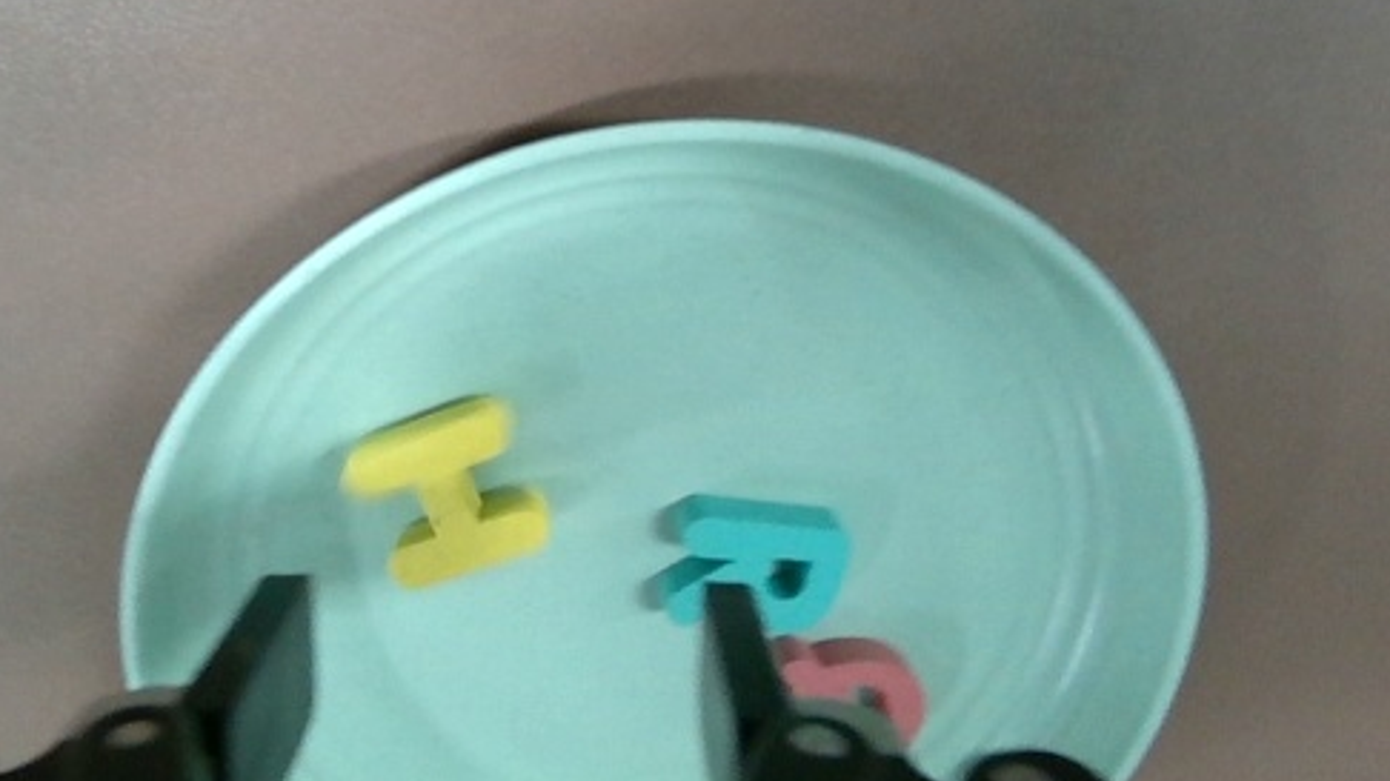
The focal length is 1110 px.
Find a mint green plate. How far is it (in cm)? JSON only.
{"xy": [767, 310], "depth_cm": 20.8}
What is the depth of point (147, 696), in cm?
12.4
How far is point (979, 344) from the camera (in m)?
0.210
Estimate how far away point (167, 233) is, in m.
0.199
